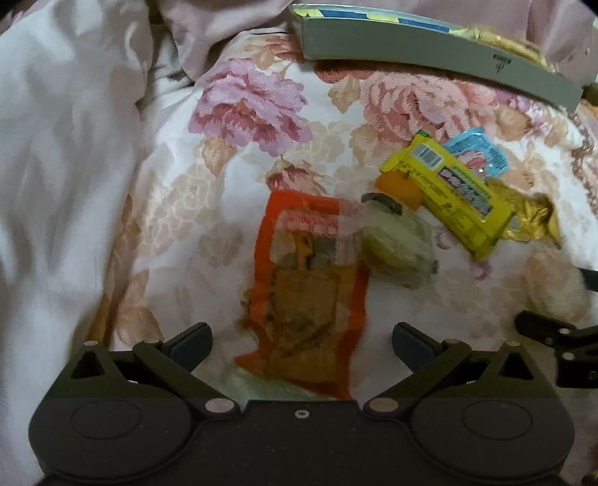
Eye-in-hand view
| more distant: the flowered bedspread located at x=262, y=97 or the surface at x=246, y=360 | flowered bedspread located at x=262, y=97 |
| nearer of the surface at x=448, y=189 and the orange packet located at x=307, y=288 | orange packet located at x=307, y=288 |
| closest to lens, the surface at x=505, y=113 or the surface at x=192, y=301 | surface at x=192, y=301 |
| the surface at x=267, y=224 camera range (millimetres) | 174 |
